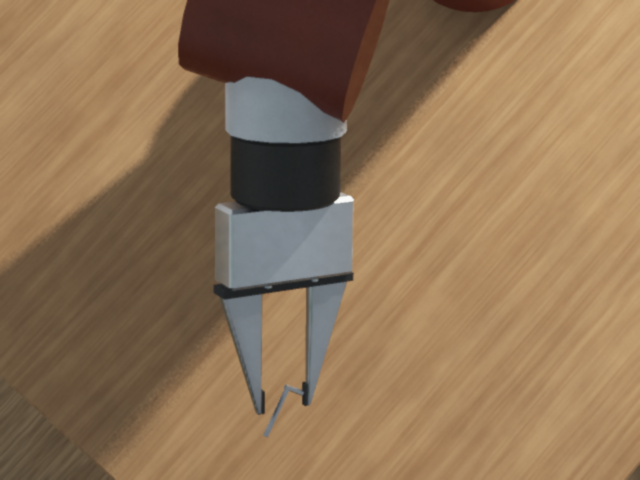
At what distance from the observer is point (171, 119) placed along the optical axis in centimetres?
133.5

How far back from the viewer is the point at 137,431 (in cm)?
126.9

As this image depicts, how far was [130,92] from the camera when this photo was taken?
134.1 centimetres

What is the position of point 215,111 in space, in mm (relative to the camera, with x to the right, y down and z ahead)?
(-91, -112, 1336)

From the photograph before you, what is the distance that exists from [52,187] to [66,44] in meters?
0.132

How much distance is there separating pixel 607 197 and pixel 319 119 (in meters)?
0.454

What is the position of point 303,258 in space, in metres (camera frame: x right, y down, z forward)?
(-0.011, 0.012, 0.984)

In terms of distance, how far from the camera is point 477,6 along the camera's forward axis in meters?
1.340

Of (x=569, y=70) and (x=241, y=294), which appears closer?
(x=241, y=294)

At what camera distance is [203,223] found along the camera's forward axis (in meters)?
1.312

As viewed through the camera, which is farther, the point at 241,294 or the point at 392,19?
the point at 392,19

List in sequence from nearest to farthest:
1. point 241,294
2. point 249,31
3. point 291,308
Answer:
point 249,31 → point 241,294 → point 291,308

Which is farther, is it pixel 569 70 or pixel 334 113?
pixel 569 70

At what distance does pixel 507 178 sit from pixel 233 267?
0.425 m

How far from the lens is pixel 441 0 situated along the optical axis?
1.345 m

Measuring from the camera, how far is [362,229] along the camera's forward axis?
131.0 centimetres

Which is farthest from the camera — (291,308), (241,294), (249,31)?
(291,308)

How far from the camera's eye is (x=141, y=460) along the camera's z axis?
1264 millimetres

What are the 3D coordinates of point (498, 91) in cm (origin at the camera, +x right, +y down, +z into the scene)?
(15.6, -13.0, 133.9)

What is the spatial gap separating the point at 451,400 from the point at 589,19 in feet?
1.189

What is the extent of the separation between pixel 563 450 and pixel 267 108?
0.480 meters

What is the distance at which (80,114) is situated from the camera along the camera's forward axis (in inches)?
52.63

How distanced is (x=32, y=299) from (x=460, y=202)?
0.374m
